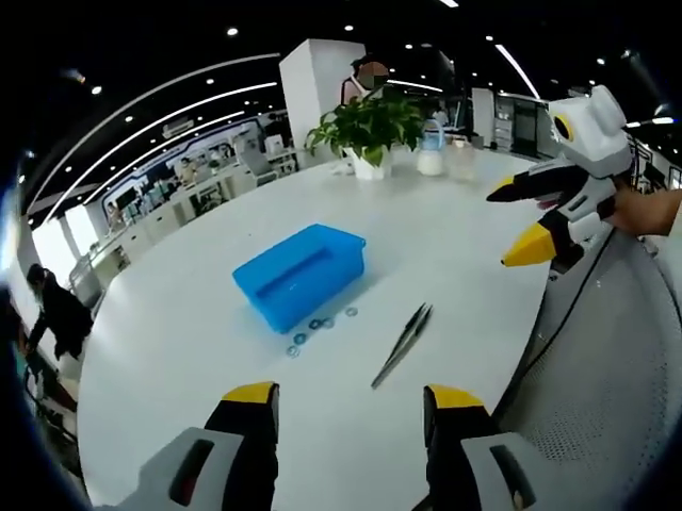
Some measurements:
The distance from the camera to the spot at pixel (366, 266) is 362 millimeters.
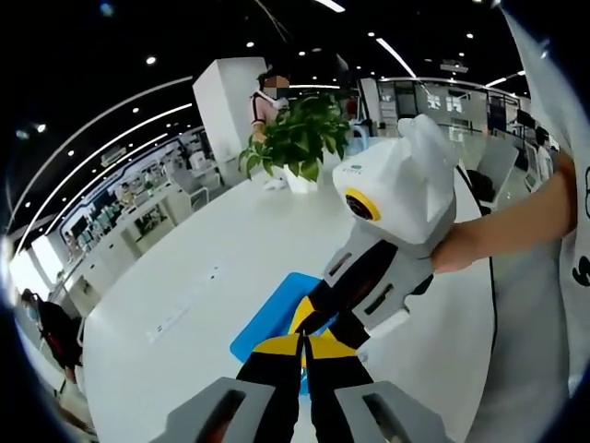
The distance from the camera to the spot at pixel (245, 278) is 436 millimeters.
